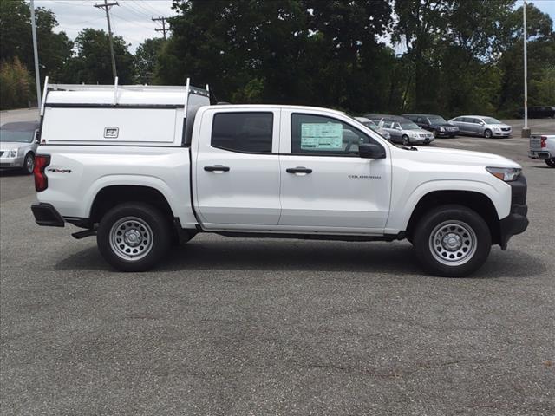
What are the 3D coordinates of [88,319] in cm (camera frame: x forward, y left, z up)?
(508, 177, -104)

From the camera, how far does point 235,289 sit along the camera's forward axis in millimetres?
5867

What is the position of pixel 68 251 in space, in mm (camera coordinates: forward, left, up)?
(7855, 3024, -632)

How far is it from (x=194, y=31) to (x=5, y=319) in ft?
147

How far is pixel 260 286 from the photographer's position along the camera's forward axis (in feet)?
19.5

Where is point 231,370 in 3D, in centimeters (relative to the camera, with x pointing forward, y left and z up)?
(400, 34, -119)

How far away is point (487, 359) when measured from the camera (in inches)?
161

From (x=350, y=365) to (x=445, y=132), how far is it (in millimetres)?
37856

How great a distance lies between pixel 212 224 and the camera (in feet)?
21.2

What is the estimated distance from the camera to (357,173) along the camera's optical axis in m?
6.16

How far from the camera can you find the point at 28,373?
4.06 metres

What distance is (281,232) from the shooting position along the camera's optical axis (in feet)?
21.1

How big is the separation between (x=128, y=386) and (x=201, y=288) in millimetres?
2168

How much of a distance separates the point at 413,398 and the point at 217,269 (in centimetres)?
355

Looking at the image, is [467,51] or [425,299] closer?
[425,299]

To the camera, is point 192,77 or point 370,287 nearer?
point 370,287

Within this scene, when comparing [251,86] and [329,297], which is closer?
[329,297]

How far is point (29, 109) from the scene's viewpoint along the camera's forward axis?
6469 centimetres

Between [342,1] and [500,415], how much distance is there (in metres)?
53.0

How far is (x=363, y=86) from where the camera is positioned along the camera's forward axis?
55.2 metres

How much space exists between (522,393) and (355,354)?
1184 millimetres

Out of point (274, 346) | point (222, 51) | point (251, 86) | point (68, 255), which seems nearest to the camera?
point (274, 346)

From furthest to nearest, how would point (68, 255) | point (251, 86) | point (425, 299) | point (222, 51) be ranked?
point (251, 86)
point (222, 51)
point (68, 255)
point (425, 299)
